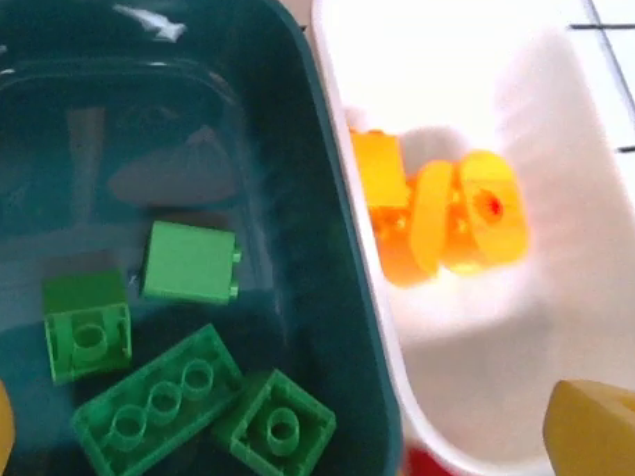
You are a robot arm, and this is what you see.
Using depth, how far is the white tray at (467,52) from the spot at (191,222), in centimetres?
20.7 cm
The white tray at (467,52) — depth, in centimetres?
34.6 cm
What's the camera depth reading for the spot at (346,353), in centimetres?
22.7 cm
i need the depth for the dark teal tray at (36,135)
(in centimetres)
24.2 cm
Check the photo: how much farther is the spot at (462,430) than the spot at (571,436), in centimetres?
19.9 cm
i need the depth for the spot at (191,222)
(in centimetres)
26.2 cm
